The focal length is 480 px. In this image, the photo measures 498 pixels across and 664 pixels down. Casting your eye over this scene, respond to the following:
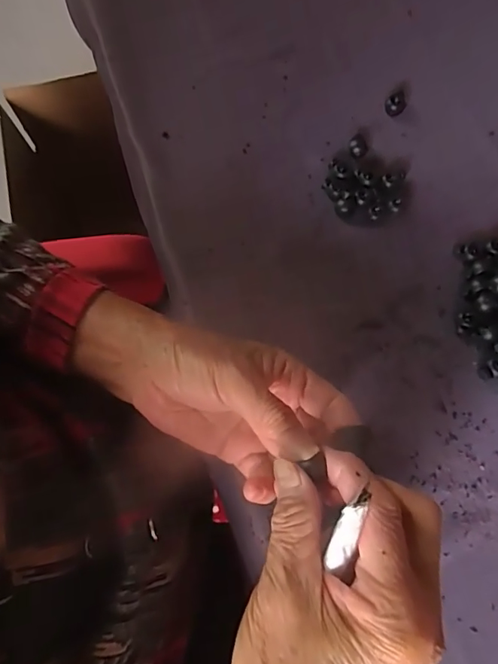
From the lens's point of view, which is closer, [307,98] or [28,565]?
[28,565]

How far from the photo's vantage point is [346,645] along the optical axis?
17.4 cm

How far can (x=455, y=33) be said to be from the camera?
0.402 meters

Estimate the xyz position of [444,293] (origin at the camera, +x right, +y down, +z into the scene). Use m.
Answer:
(0.139, -0.027, 0.339)

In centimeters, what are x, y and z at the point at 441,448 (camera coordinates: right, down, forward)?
(12.7, 7.7, 31.4)

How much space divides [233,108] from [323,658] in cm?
37.1

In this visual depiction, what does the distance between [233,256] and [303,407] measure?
13.3 centimetres

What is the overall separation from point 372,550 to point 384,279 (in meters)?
0.205

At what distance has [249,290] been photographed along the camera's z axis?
0.341 metres

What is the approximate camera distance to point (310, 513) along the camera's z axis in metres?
0.205

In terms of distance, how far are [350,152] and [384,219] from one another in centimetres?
6.0

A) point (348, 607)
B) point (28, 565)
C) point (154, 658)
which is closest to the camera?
point (348, 607)

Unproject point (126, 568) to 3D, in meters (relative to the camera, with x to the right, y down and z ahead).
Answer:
(-0.070, 0.136, 0.274)

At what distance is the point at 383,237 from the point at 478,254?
68 mm

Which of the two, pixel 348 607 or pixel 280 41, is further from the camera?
pixel 280 41

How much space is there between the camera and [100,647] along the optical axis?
0.260 metres

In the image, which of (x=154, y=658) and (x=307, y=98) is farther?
(x=307, y=98)

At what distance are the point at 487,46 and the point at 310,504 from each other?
0.407 metres

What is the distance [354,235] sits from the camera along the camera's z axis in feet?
1.161

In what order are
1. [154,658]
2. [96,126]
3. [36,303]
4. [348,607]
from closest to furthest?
[348,607]
[36,303]
[154,658]
[96,126]

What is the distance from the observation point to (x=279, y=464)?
0.221 meters

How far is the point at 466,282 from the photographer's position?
1.114 feet

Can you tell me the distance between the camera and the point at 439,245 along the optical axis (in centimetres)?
35.1
